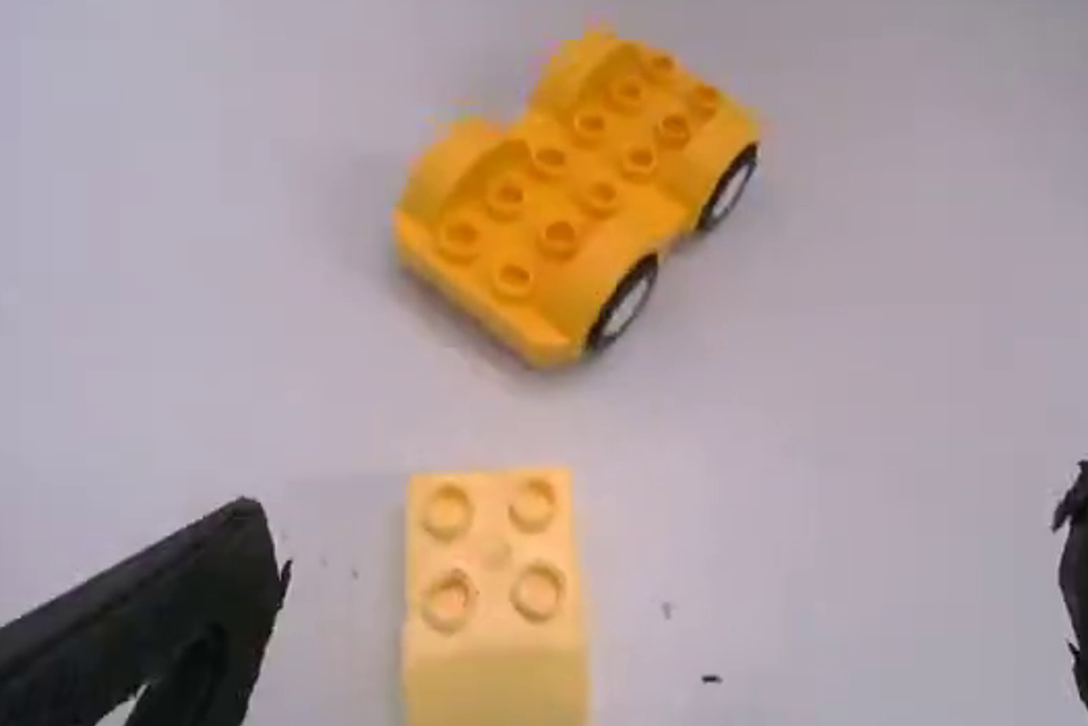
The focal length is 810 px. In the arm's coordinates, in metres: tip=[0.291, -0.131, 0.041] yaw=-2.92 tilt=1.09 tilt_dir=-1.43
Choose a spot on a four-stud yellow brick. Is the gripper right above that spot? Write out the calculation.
Four-stud yellow brick: at (495, 598)
Where the gripper would land: (610, 658)
Gap right in the image ≈ -0.022 m
Gap up in the image ≈ 0.006 m
Image right, in the arm's axes = (cos(yaw), sin(yaw)) = (cos(-2.92), sin(-2.92)) = (-0.976, -0.220)
Image up, in the arm's axes = (-sin(yaw), cos(yaw)) = (0.220, -0.976)
Move = gap right · image right + gap up · image up = -0.022 · (-0.976, -0.220) + 0.006 · (0.220, -0.976) = (0.023, -0.001) m
Target = tip + move = (0.291, -0.131) + (0.023, -0.001) = (0.314, -0.132) m
Length of the move = √(0.023² + (-0.001)²) = 0.023 m
Lined up (within 0.02 m)? 0.023 ≥ 0.02, so no
